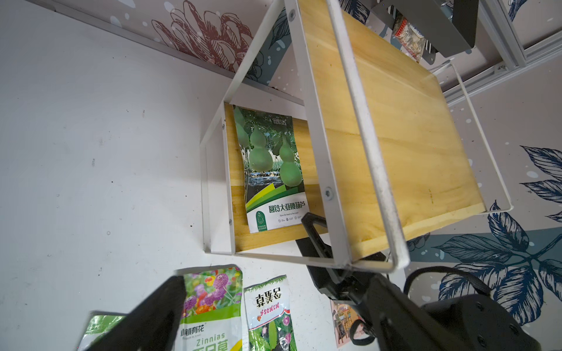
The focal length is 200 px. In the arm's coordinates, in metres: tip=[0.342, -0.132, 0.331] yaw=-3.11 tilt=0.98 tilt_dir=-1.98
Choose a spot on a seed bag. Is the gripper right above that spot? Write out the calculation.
Seed bag: at (270, 170)
Going straight down, the gripper lands at: (178, 264)
Gap right in the picture ≈ 0.084 m
Gap up in the picture ≈ 0.125 m
Picture right, in the arm's axes = (cos(yaw), sin(yaw)) = (cos(-3.11), sin(-3.11)) = (-1.000, -0.032)
Picture up, in the arm's axes = (-sin(yaw), cos(yaw)) = (0.032, -1.000)
Move = gap right · picture right + gap up · picture up = 0.084 · (-1.000, -0.032) + 0.125 · (0.032, -1.000) = (-0.080, -0.128) m
New position = tip + move = (0.342, -0.132) + (-0.080, -0.128) = (0.262, -0.260) m
Distance to move = √((-0.080)² + (-0.128)²) = 0.151 m
Lined up (within 0.02 m)? 0.151 ≥ 0.02, so no
